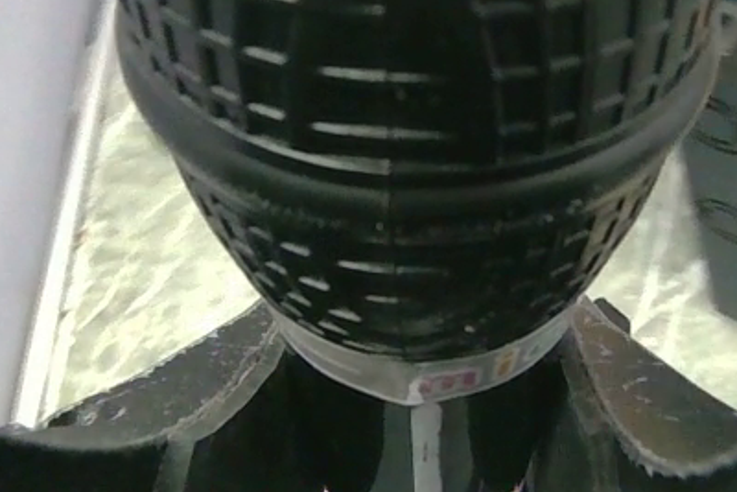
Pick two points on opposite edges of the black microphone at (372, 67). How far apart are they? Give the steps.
True size ~ 5.3 cm
Endpoints: (122, 67), (715, 67)
Size in the image = 715 - 122 = 593 px
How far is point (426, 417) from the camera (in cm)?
9.8
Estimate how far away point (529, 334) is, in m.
0.08
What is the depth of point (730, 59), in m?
0.26
